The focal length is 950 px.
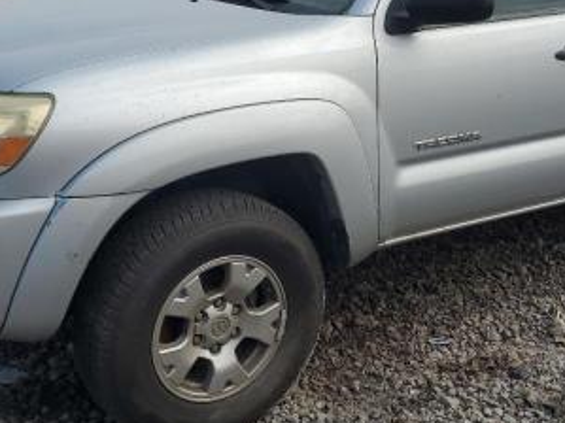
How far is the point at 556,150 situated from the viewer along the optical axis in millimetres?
3646

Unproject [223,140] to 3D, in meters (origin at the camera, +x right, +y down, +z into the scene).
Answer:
(-0.17, -0.21, 2.85)

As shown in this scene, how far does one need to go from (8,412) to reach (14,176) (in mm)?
1013

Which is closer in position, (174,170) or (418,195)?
(174,170)

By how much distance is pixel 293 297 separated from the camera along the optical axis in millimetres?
3135

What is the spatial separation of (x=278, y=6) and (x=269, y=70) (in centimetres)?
46

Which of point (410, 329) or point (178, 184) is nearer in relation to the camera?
point (178, 184)

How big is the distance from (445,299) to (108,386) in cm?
170

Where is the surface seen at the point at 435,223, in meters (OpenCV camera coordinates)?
(0.56, 0.05, 3.46)

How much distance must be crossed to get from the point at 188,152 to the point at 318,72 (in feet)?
1.71

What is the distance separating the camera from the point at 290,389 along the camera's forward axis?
11.2 feet

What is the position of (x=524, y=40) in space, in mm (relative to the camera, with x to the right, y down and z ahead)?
(902, -636, 3457)

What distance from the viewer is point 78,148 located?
269cm

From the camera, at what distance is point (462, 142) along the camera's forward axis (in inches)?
133

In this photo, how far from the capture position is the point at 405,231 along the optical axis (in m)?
3.40

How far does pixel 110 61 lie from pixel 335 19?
2.53 feet

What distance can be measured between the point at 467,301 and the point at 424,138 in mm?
1053

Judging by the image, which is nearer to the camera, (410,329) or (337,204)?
(337,204)

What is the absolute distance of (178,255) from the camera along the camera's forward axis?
9.33ft

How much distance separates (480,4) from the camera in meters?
3.06

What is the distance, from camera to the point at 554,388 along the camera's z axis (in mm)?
3417
